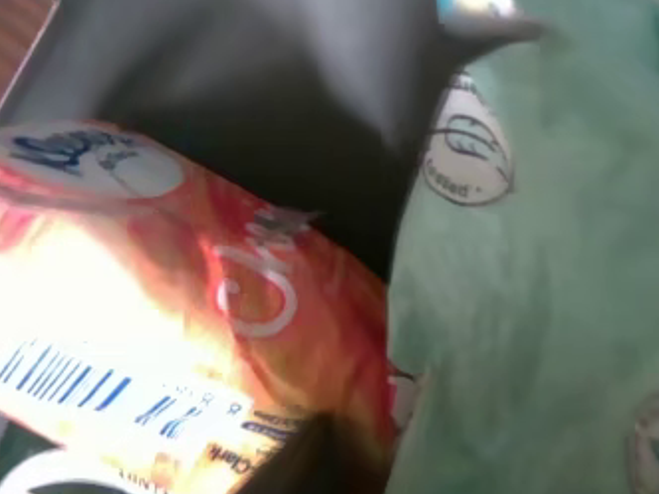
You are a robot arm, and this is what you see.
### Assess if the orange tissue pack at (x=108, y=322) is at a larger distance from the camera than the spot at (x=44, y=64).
Nope.

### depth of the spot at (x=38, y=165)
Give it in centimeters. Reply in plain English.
From the viewpoint of this photo, the spot at (x=38, y=165) is 10.2 cm away.

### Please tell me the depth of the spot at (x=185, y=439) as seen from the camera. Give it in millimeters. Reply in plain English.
The range from the camera to the spot at (x=185, y=439) is 93 mm.

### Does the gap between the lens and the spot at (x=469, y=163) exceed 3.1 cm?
Yep.

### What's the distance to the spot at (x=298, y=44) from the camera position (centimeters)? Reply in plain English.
The spot at (x=298, y=44) is at a depth of 11.9 cm.

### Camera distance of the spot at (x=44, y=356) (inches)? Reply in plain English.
The distance from the camera to the spot at (x=44, y=356) is 3.9 in.

